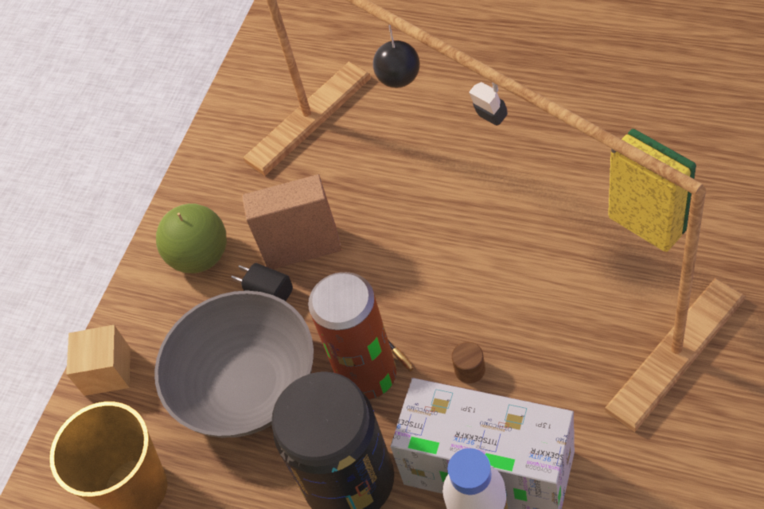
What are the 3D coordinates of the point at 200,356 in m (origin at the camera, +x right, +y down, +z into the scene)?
(-0.165, 0.093, 1.017)

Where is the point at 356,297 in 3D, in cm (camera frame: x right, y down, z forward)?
(-2.0, 3.4, 88.3)

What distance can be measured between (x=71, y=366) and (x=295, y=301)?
21.0 centimetres

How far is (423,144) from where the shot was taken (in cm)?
113.0

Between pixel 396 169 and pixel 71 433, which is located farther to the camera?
pixel 396 169

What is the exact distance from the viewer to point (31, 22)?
7.850 ft

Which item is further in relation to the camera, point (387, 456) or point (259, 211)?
point (259, 211)

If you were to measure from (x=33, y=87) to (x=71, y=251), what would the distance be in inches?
17.38

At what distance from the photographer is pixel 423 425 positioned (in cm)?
87.2

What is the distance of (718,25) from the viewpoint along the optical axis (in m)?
1.16

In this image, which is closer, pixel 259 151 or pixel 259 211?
pixel 259 211

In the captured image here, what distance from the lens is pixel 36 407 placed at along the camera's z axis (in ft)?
6.12

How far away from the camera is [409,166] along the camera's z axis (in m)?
1.12

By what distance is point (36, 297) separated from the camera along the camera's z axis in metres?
1.99

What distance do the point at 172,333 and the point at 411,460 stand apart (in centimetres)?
25.7

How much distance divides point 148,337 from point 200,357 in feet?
0.22

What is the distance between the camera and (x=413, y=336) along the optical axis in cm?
101.0
